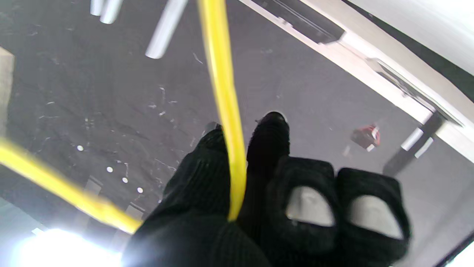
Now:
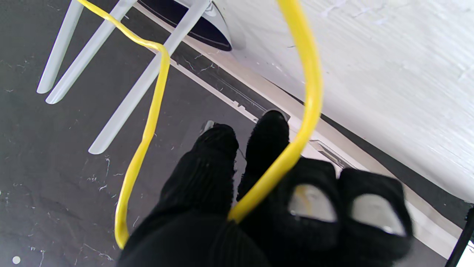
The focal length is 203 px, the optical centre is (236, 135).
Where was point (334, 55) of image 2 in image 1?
out of view
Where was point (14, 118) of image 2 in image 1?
[81, 54]
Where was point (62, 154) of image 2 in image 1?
[124, 85]
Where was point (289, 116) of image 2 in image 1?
[344, 32]
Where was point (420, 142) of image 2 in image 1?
out of view
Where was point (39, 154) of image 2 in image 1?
[107, 86]
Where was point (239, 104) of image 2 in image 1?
[285, 21]
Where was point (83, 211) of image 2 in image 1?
[149, 134]
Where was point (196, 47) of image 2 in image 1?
out of view
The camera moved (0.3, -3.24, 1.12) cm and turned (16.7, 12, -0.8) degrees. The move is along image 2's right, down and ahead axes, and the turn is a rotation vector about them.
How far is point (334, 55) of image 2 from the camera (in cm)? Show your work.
In image 1: out of view, so can't triangulate
Estimated depth ~ 21.6 cm
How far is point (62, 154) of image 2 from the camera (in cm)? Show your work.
In image 1: (124, 85)
Lens distortion: small
With the camera's turn undone = (124, 85) rotated by (-16.7, -12, 0.8) degrees = (66, 140)
Disparity in y = 140 - 154 = -14 px
Pixels from centre = 140 - 135 = 5 px
Depth = (focal length * move down - pixels from centre * move ahead) / disparity = (203 * (-3.24) - 5 * 1.12) / (-14) = (-657.72 - 5.6) / (-14) = -663.32 / (-14) = 47.4 cm
